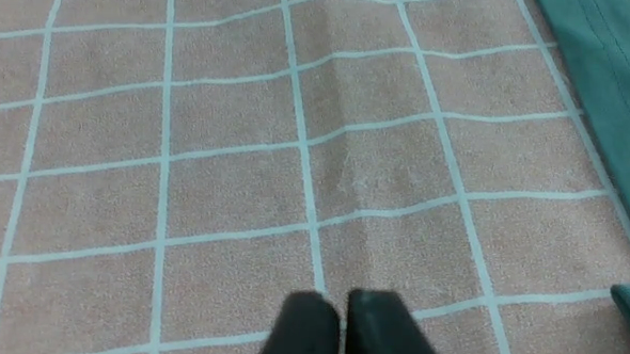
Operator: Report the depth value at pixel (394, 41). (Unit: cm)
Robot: roughly 36.6 cm
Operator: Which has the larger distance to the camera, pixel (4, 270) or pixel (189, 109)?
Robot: pixel (189, 109)
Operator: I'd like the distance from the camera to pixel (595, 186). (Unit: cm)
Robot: roughly 30.6 cm
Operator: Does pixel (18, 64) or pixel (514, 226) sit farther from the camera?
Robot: pixel (18, 64)
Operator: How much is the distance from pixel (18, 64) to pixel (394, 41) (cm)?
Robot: roughly 14.7 cm
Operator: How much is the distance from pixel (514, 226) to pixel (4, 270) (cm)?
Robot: roughly 15.7 cm
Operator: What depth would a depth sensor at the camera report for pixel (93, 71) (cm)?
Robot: roughly 37.0 cm
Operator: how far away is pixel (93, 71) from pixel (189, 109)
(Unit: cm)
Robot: roughly 4.8 cm
